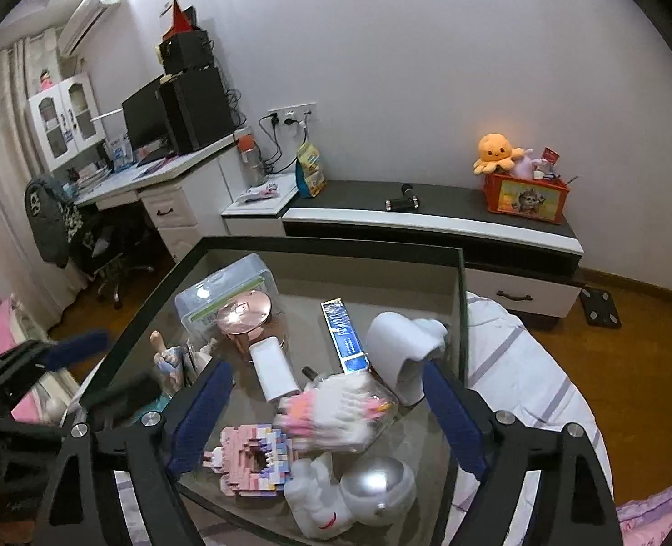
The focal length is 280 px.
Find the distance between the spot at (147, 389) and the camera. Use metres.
0.098 m

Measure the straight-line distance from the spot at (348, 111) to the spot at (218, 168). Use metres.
0.610 m

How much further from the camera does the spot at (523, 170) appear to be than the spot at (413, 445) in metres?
0.640 m

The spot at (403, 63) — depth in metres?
0.850 m

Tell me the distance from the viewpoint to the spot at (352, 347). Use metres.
0.209 m

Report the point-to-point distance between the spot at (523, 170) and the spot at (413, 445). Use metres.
1.020 m

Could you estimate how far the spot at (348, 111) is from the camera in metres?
1.061 m

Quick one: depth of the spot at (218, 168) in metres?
1.090 m

